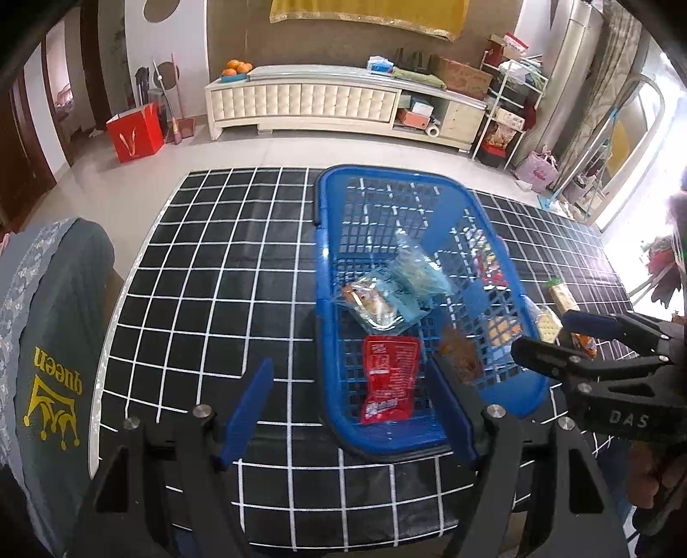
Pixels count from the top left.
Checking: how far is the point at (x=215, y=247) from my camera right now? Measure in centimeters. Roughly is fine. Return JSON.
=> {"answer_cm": 34}
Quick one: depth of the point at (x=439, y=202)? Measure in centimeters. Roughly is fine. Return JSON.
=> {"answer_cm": 29}
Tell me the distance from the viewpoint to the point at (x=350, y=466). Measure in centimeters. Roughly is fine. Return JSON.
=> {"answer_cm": 22}
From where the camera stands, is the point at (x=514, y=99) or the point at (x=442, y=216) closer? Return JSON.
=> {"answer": "point at (x=442, y=216)"}
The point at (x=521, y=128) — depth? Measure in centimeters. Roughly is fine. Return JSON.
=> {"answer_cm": 123}
